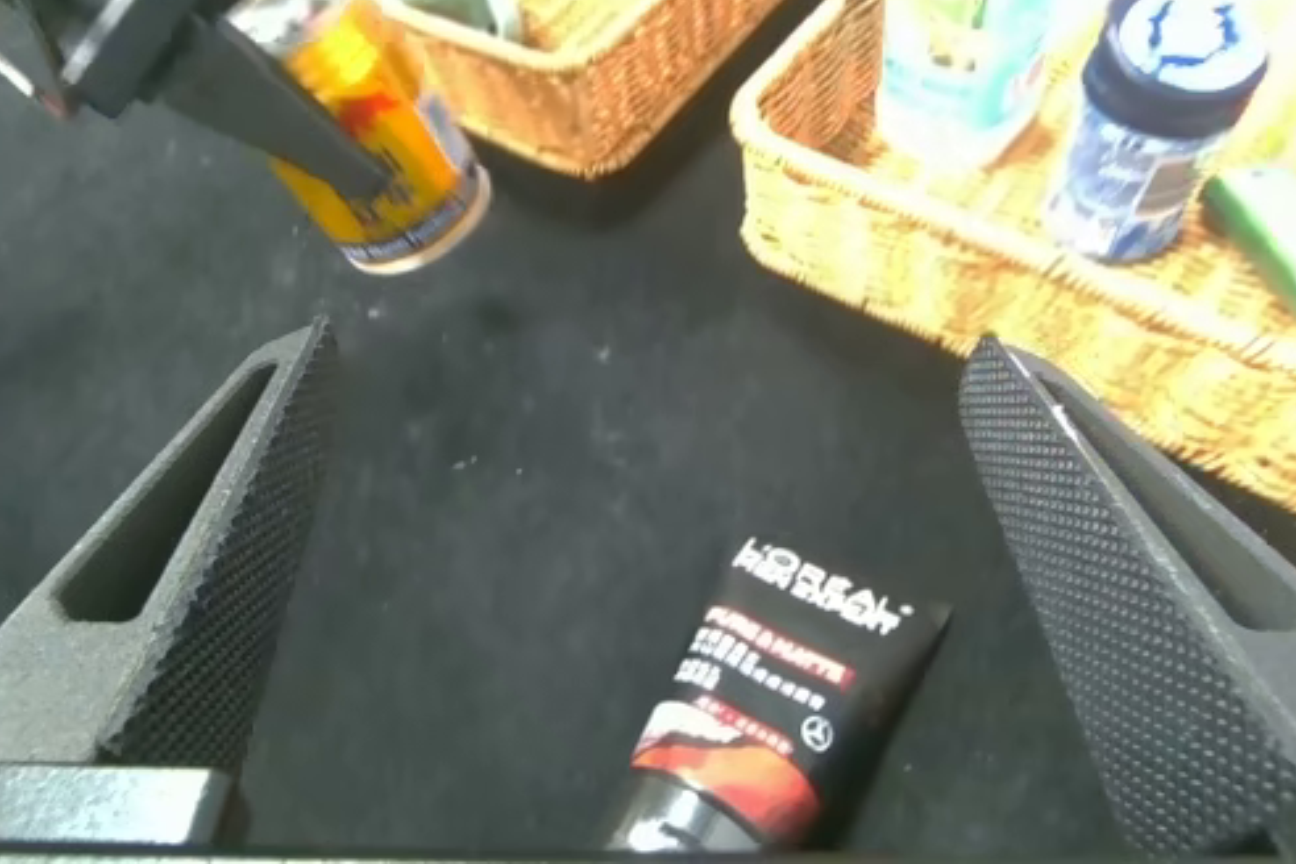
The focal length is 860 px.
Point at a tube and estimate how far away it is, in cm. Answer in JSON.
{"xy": [812, 649], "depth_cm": 26.4}
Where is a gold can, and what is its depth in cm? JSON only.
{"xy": [314, 22], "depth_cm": 26.7}
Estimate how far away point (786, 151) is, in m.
0.310
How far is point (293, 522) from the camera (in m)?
0.106
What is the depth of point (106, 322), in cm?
44.4
